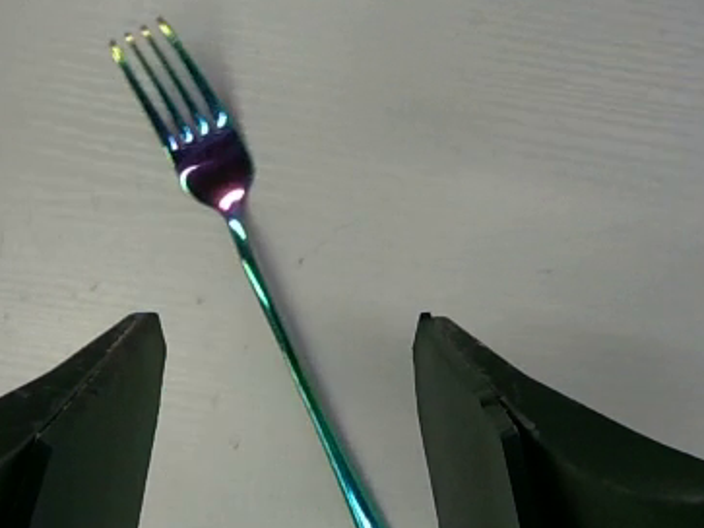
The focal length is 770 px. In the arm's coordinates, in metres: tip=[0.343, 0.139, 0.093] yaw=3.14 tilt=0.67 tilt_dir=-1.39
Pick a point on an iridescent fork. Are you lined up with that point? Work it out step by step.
Iridescent fork: at (194, 125)
Going straight down, the gripper lands at: (331, 232)
Gap right in the image: about -0.042 m
Gap up in the image: about 0.033 m
Image right, in the arm's axes = (cos(yaw), sin(yaw)) = (cos(3.14), sin(3.14)) = (-1.000, 0.002)
Image up, in the arm's axes = (-sin(yaw), cos(yaw)) = (-0.002, -1.000)
Move = gap right * image right + gap up * image up = -0.042 * (-1.000, 0.002) + 0.033 * (-0.002, -1.000) = (0.042, -0.033) m
Target = tip + move = (0.343, 0.139) + (0.042, -0.033) = (0.385, 0.106) m
Length of the move = sqrt(0.042^2 + (-0.033)^2) = 0.053 m
Lined up (within 0.02 m)? 0.053 >= 0.02, so no
